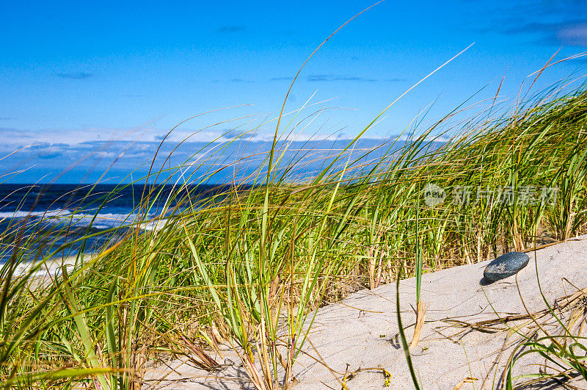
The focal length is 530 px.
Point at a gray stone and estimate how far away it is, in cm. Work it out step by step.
Pixel: (505, 266)
Edge pixels: (483, 276), (527, 255)
Size in the image = sqrt((527 - 483)**2 + (276 - 255)**2) = 49 px
Actual size ~ 9.5 cm
Depth = focal length * actual size / size in the image = 530 * 9.5 / 49 = 102.8 cm
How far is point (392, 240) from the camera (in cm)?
126.3
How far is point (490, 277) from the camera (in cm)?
103.1
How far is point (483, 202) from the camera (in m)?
1.310
